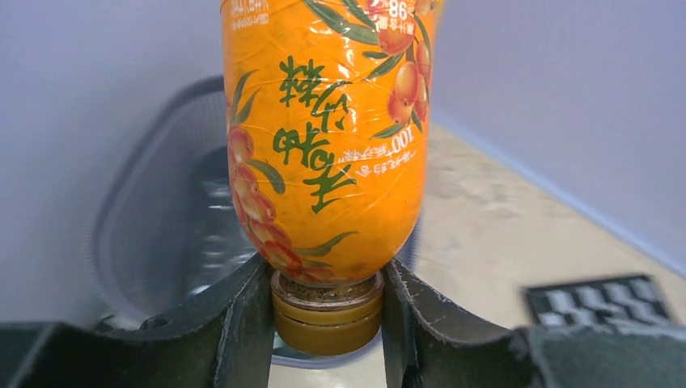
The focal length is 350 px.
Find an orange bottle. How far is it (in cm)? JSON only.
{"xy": [329, 60], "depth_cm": 8.3}
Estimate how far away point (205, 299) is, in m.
0.089
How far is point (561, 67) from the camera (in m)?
0.608
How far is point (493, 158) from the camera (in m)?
0.786
